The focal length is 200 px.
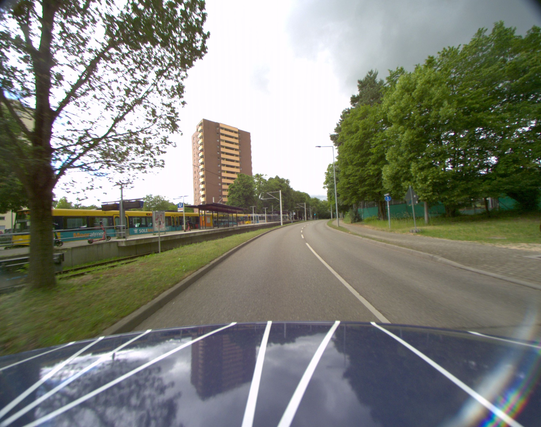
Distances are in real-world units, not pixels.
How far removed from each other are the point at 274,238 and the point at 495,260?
37.0 ft

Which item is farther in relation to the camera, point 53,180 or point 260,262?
point 260,262

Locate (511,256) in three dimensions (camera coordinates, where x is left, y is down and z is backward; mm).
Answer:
(-7574, 1376, -6287)

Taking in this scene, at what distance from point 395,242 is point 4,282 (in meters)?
15.5

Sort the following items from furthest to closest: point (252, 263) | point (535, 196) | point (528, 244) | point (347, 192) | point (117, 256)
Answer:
point (347, 192) > point (535, 196) > point (117, 256) > point (528, 244) > point (252, 263)

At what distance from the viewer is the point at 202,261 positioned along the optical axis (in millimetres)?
7056

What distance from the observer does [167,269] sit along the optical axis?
6062 mm

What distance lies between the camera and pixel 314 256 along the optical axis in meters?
8.04

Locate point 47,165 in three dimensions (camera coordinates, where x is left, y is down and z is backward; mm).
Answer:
(4210, -901, -3817)

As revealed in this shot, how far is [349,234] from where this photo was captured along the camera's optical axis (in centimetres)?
1541

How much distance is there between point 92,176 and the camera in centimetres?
483

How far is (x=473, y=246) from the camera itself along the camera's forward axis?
8.07 m

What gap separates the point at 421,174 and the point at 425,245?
7.27m

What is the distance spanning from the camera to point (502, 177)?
14.0 meters

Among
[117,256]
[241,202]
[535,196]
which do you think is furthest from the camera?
[241,202]

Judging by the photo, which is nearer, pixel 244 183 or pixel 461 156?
pixel 461 156

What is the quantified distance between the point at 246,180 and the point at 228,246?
179 feet

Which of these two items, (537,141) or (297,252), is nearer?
(297,252)

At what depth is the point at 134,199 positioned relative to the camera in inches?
593

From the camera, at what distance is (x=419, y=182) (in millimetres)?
14082

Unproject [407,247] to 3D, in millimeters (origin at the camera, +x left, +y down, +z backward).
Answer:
(-5953, 1496, -8696)

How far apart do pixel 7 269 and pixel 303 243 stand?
12.0 m

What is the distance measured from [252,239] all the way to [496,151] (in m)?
18.2
